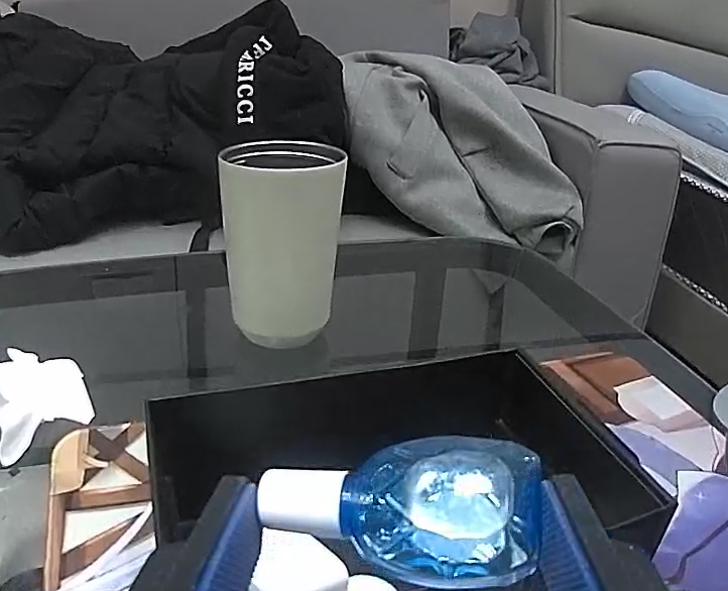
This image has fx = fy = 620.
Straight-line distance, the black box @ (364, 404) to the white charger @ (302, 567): 0.08 m.
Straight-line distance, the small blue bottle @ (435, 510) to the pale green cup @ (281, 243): 0.30 m.
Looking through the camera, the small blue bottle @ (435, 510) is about 0.11 m away.
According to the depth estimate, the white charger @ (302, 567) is 0.22 m from the camera.
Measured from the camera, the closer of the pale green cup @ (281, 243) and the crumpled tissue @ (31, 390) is the crumpled tissue.
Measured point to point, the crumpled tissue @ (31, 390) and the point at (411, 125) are 0.69 m apart.
